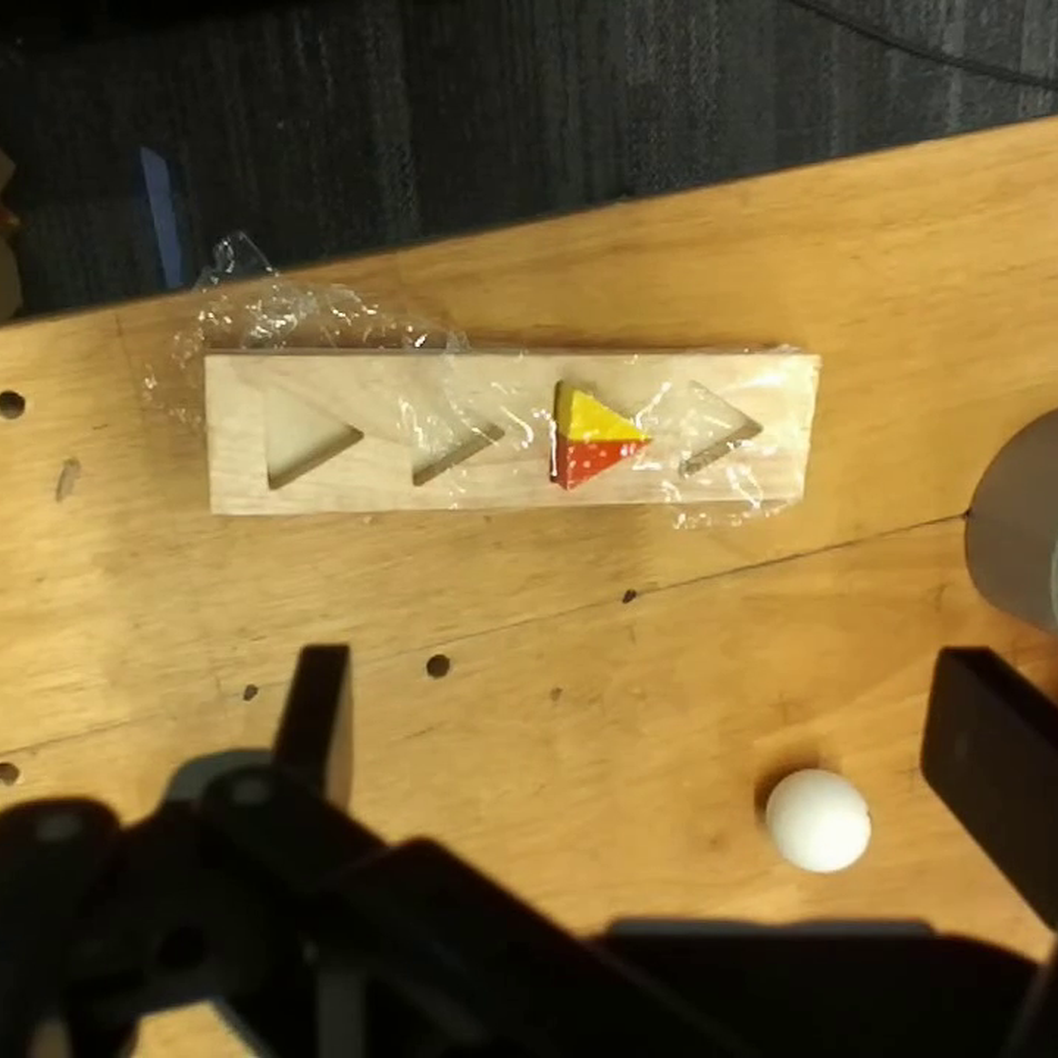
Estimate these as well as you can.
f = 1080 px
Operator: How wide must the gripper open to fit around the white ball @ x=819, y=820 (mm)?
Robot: 38 mm
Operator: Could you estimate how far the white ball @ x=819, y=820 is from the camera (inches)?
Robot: 16.6 in
